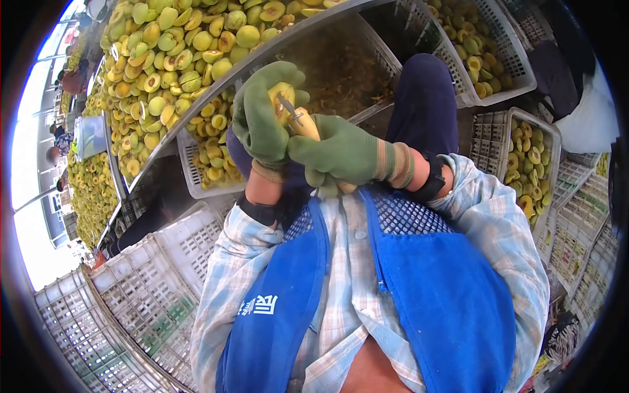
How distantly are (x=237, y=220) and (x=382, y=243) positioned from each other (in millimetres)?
203

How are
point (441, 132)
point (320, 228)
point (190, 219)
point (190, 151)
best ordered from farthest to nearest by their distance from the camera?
point (190, 151) → point (190, 219) → point (441, 132) → point (320, 228)

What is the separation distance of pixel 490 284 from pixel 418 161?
0.507 feet

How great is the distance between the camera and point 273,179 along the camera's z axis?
253 mm

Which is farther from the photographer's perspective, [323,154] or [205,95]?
[205,95]

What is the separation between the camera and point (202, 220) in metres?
0.617

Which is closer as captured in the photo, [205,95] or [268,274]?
[268,274]

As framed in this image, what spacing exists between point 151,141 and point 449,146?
80.5 centimetres

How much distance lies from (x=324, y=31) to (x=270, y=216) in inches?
26.24

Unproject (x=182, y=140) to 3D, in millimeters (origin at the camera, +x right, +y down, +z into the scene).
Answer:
(-531, -189, 644)

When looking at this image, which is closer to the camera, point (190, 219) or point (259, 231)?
point (259, 231)

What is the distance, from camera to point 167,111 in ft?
1.298

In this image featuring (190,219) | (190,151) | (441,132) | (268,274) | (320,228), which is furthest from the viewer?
(190,151)

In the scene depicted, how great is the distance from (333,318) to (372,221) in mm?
96

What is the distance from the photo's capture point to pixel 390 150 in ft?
0.681

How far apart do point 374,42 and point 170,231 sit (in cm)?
80.3

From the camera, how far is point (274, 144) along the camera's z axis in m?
0.205

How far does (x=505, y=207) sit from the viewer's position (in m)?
0.166

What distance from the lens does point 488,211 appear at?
0.178 meters

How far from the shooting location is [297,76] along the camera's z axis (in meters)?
0.208

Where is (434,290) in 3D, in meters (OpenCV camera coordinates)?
(0.096, 0.083, 0.129)

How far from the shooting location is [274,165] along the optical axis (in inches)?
9.78

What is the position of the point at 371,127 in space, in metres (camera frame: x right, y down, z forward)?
(0.203, -0.232, 0.727)
